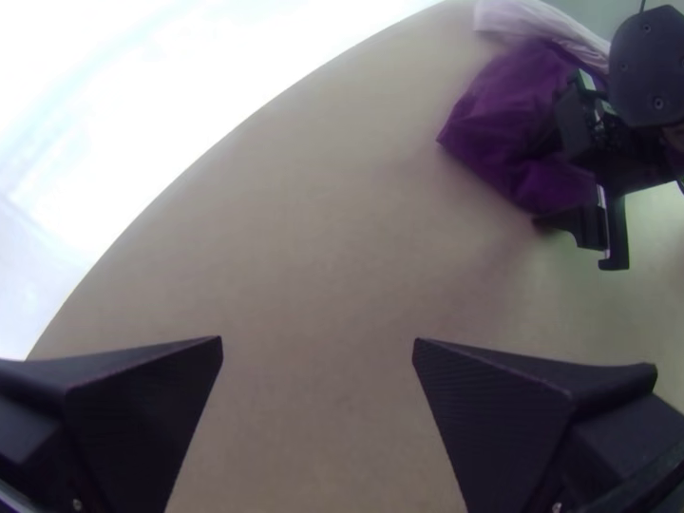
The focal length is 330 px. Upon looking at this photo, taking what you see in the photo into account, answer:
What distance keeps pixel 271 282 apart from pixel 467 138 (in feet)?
0.726

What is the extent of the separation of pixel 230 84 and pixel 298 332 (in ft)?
1.384

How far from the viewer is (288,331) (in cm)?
25.9

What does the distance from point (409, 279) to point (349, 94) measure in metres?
0.265

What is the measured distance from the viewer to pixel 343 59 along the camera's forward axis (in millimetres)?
438

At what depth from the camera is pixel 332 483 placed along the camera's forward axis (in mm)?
199

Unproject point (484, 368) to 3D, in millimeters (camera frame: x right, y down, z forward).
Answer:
(34, 26, 69)

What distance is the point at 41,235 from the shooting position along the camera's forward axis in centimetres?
35.4

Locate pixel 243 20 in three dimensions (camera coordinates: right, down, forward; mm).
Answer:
(-163, -419, 450)

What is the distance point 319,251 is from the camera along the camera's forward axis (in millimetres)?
290

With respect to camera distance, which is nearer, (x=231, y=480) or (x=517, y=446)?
(x=517, y=446)

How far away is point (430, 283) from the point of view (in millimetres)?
264

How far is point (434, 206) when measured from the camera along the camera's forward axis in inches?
11.72

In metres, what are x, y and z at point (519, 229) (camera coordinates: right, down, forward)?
(0.168, -0.026, 0.277)

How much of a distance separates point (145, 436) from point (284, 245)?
245 mm

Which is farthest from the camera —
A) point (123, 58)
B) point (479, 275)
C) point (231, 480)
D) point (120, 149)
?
point (120, 149)

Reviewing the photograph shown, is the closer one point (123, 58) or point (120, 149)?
point (123, 58)

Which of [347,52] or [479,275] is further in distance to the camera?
[347,52]

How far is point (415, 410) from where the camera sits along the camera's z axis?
0.219m

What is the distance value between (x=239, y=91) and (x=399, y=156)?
0.278 meters

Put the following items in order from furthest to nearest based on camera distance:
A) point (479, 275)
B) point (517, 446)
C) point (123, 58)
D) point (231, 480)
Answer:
point (123, 58) > point (479, 275) > point (231, 480) > point (517, 446)

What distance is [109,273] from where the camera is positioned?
30.9 centimetres

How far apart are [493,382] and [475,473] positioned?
28 millimetres
